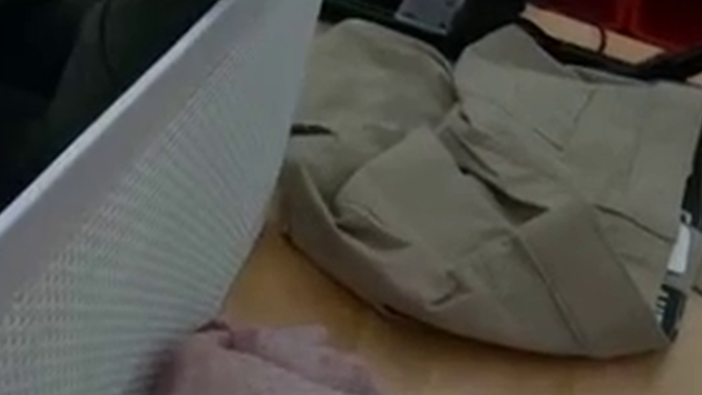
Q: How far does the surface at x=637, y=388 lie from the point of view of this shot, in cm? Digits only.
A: 47.3
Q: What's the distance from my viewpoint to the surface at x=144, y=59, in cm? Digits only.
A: 26.9
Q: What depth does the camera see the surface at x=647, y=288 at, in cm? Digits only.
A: 51.6
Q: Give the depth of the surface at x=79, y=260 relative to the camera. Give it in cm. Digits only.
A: 22.0
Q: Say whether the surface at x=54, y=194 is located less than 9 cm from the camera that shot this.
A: no
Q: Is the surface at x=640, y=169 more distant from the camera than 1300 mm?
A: no
